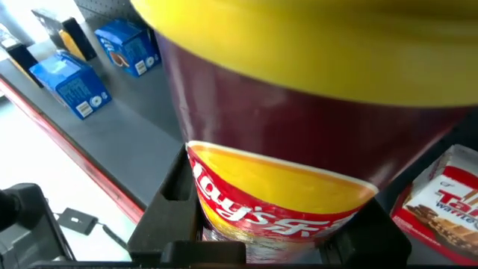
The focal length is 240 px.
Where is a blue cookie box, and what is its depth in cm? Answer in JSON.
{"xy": [125, 39], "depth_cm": 54.2}
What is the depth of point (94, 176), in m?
0.451
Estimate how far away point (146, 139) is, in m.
0.482
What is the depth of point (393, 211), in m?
0.321
